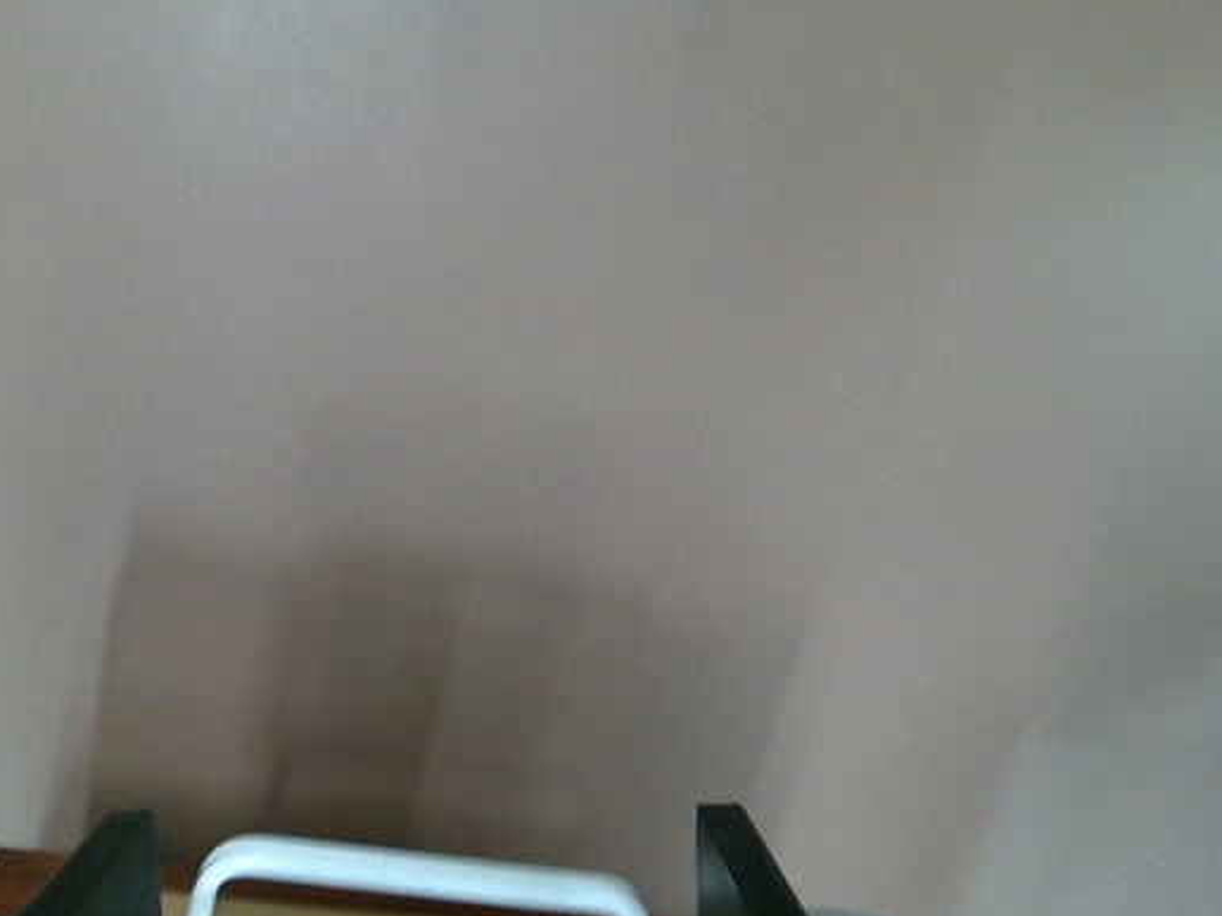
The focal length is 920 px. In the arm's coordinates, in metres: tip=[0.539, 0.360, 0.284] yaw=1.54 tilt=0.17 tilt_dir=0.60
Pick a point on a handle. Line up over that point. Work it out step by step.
Handle: at (252, 855)
Going straight down, the gripper lands at: (398, 469)
Offset right in the image: about -0.055 m
Offset up in the image: about -0.096 m
Image right, in the arm's axes = (cos(yaw), sin(yaw)) = (cos(1.54), sin(1.54)) = (0.031, 1.000)
Image up, in the arm's axes = (-sin(yaw), cos(yaw)) = (-1.000, 0.031)
Move = offset right * image right + offset up * image up = -0.055 * (0.031, 1.000) + (-0.096) * (-1.000, 0.031) = (0.094, -0.058) m
New position = tip + move = (0.539, 0.360) + (0.094, -0.058) = (0.633, 0.302) m
Distance to move = sqrt(0.094^2 + (-0.058)^2) = 0.110 m
Lined up before moving (within 0.02 m)? 0.110 >= 0.02, so no
